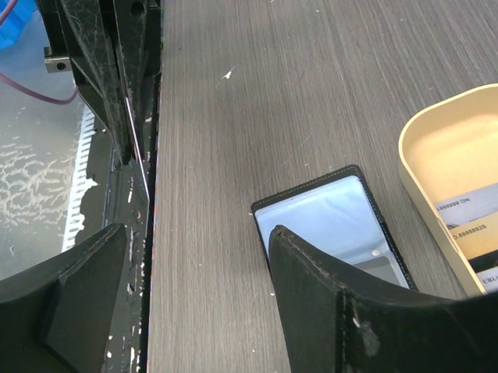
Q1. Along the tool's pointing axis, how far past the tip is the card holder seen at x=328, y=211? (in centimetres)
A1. 9.2cm

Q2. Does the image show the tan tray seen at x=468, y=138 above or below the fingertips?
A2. Above

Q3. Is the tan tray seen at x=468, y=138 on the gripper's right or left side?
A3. Right

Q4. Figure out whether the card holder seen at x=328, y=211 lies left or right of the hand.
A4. Right

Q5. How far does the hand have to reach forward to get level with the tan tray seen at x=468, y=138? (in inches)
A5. 4.8in

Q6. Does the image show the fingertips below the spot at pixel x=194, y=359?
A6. No

